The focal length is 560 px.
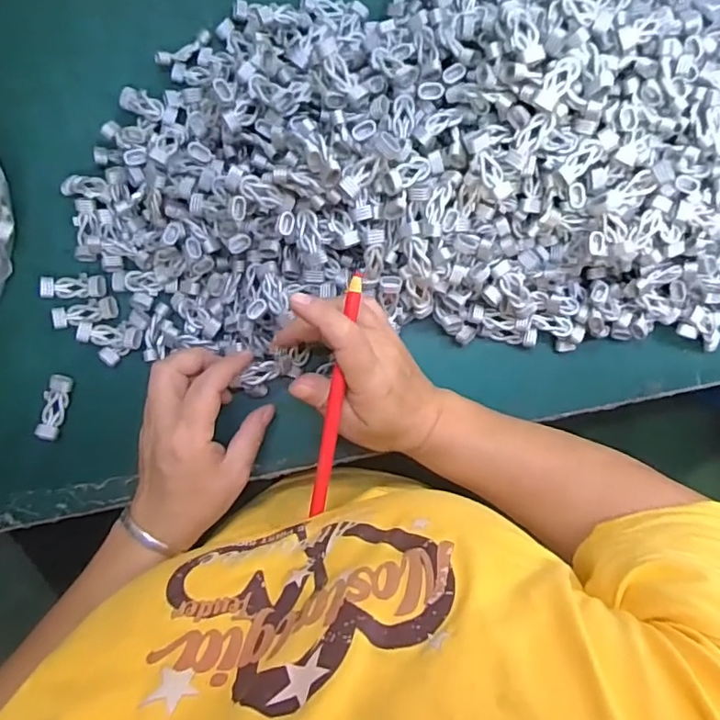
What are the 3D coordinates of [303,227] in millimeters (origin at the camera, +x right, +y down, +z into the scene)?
(-38, -89, 374)

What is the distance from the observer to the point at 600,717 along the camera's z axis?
18.0cm

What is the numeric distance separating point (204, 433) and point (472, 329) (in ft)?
0.681

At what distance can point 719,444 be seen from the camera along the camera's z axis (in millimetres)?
1071

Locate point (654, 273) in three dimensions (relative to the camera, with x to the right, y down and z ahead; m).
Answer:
(0.211, -0.062, 0.400)

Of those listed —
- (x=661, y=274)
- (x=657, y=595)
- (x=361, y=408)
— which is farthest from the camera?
(x=661, y=274)

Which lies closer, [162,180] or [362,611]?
[362,611]

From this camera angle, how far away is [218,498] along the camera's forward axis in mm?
374

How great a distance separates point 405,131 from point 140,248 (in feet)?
0.669

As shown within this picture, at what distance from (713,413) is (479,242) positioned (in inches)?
35.29

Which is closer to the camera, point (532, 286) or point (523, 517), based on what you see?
point (523, 517)

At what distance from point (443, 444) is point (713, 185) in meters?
0.257

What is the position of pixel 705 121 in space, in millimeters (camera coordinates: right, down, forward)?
(231, -160, 374)

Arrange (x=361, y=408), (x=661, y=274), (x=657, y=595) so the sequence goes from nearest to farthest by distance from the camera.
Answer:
(x=657, y=595) < (x=361, y=408) < (x=661, y=274)

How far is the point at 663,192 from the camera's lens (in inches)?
14.67

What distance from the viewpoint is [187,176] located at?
15.19 inches

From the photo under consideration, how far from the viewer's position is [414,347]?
1.396ft

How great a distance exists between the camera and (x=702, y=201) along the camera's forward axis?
383 millimetres

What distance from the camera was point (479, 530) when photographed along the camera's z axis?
0.289 metres

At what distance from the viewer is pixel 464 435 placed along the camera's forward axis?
0.382 metres

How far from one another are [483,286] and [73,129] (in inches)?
12.84

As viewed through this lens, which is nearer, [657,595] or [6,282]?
[657,595]

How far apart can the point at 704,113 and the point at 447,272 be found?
19.9 cm
